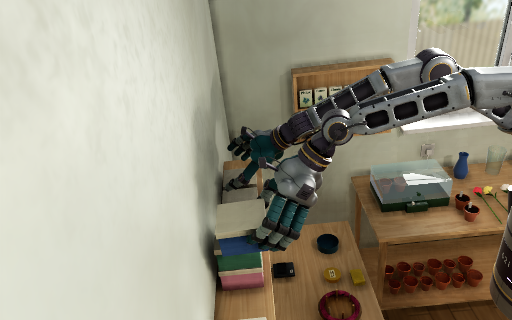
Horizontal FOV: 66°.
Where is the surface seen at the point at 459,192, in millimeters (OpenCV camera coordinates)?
(1199, 192, 2330)

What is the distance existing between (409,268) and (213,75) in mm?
1776

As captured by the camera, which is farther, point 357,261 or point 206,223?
point 357,261

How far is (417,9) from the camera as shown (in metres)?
2.158

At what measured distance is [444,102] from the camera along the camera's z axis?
2.941ft

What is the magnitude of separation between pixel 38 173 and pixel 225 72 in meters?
1.935

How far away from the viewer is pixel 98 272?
43.8 centimetres

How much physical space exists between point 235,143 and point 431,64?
752mm

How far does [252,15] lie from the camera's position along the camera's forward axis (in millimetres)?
2060

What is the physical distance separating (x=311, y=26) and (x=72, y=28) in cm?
182.5

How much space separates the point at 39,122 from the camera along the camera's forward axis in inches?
13.86

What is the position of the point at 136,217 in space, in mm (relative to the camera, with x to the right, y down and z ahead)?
(-176, 85, 582)

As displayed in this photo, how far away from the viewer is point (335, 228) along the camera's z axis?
2318 mm

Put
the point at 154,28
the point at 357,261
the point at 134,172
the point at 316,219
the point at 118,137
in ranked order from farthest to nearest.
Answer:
the point at 316,219, the point at 357,261, the point at 154,28, the point at 134,172, the point at 118,137

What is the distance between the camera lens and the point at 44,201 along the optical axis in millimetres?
347

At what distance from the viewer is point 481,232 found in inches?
83.54

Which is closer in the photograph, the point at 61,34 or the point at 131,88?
the point at 61,34

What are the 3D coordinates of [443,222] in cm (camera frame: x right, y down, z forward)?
(100.9, 33.6, 212.7)

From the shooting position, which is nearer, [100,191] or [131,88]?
[100,191]

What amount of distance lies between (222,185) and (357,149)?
110.5 centimetres

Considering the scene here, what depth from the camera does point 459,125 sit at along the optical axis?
7.783 ft

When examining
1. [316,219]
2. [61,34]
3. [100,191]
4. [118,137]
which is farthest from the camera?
[316,219]

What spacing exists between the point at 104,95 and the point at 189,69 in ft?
2.360
